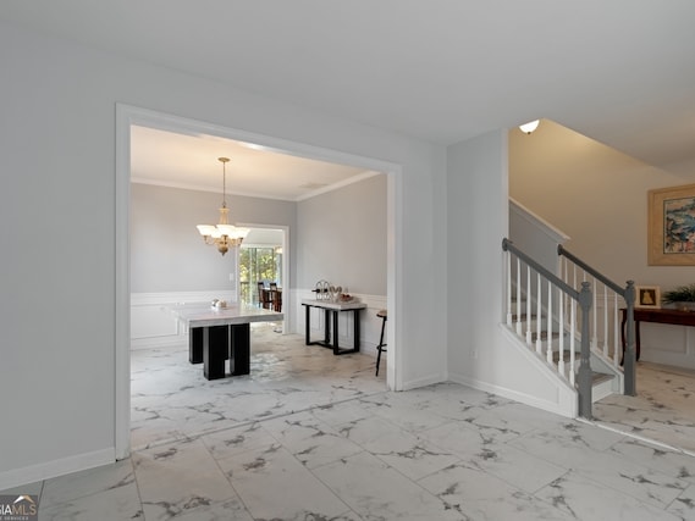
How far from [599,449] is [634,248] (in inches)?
142

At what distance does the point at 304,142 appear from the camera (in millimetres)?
3371

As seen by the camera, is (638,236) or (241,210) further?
(241,210)

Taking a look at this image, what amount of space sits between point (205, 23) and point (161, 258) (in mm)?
4845

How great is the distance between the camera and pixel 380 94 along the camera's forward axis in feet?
10.3

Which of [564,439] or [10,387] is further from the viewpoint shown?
[564,439]

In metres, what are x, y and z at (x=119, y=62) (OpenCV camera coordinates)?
(-1.49, -1.29, 2.58)

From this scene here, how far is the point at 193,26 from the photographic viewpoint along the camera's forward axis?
2270 millimetres

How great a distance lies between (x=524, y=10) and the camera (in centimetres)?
209

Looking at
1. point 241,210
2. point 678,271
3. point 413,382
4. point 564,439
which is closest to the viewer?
point 564,439

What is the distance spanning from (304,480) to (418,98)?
2874mm

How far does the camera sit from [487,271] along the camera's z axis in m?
4.00

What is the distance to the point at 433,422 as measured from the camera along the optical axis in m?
3.19

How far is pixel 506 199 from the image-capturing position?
3912 mm

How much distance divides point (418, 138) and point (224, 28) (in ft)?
7.81

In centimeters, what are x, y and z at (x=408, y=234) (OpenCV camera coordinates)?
(64, -27, 412)

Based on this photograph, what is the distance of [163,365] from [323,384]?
2.34 m

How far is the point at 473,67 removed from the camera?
8.84 feet

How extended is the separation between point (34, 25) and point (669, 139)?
5.49 m

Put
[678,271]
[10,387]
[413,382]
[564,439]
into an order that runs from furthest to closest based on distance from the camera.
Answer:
[678,271] → [413,382] → [564,439] → [10,387]

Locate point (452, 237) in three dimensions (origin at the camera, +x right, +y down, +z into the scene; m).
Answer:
(1.17, -0.26, 4.36)

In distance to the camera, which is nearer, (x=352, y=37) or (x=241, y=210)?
(x=352, y=37)

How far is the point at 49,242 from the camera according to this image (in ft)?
7.73
